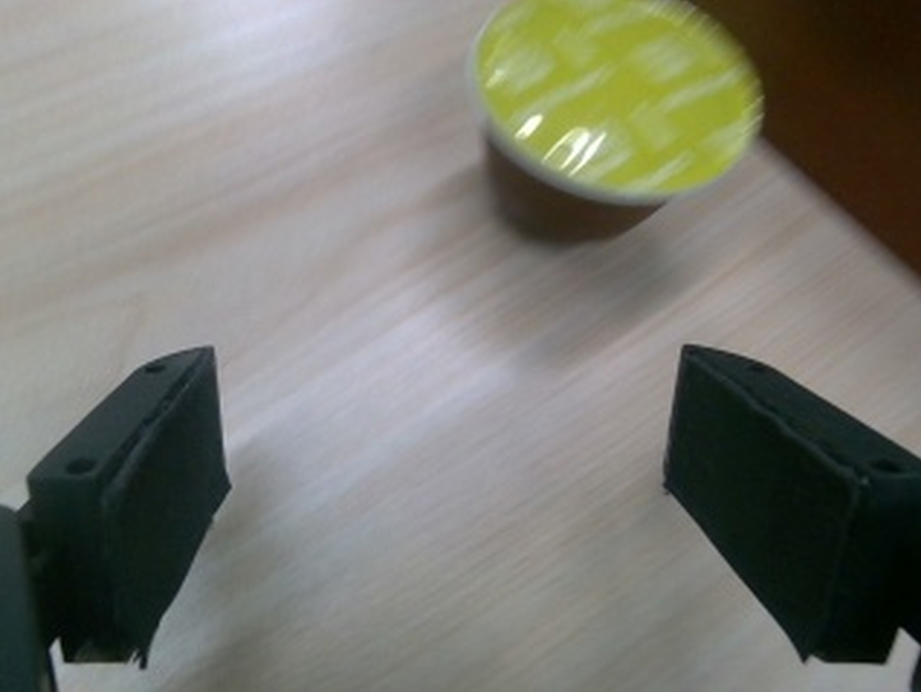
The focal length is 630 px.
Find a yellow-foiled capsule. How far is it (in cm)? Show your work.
Location: (615, 91)
Endpoints: (482, 101), (760, 101)
Span in pixels = 760 − 482 = 278 px
Physical span ≈ 5.3 cm
Distance from the camera = focal length × physical span ÷ span in pixels = 630 × 5.3 ÷ 278 = 12.0 cm
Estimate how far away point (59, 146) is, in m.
0.150
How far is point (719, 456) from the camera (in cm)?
8.1
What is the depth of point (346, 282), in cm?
14.0
